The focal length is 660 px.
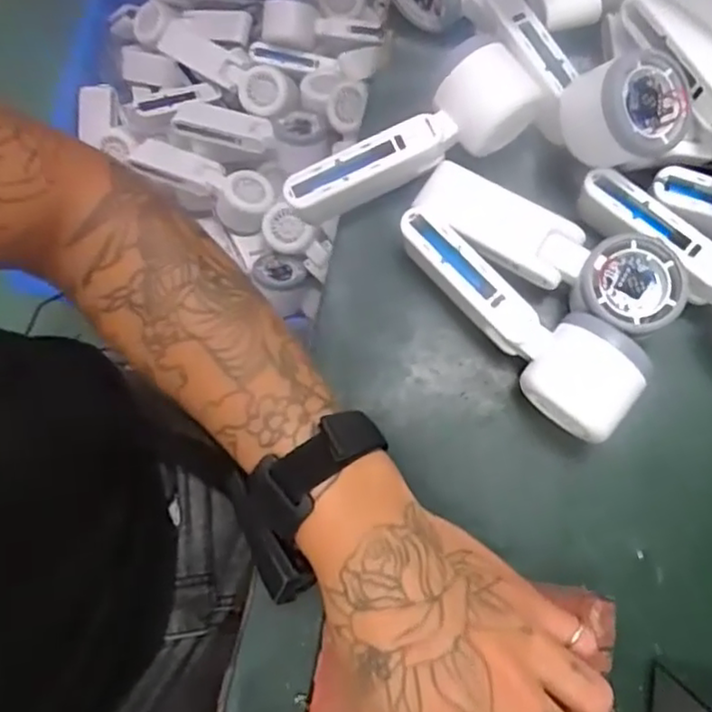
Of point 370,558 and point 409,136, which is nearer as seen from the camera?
point 370,558

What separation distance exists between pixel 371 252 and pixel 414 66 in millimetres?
129

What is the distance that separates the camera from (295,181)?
1.262 feet

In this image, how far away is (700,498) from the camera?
37.8cm

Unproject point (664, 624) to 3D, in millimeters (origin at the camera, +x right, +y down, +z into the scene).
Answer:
(171, 147, 364)

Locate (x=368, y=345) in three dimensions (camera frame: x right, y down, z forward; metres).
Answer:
(0.009, -0.008, 0.402)

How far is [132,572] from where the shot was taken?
457mm

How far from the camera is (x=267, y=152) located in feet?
2.343

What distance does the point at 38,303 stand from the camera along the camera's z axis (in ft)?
2.484

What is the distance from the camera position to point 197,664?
21.47 inches

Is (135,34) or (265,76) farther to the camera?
(135,34)

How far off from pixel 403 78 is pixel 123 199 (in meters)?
0.185

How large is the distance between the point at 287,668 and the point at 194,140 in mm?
533

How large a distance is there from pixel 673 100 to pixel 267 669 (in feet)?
1.264

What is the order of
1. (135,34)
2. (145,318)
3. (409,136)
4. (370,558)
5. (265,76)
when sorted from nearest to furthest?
(370,558), (145,318), (409,136), (265,76), (135,34)

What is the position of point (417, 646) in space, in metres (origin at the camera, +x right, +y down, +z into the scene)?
(0.028, 0.122, 0.293)

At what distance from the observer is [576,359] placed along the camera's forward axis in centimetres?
35.3

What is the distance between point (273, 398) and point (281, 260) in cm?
41.0

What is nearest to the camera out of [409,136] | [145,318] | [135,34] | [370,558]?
[370,558]

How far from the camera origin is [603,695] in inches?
11.58

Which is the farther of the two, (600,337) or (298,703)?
(298,703)

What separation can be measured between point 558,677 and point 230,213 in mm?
561

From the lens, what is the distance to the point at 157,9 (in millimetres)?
770
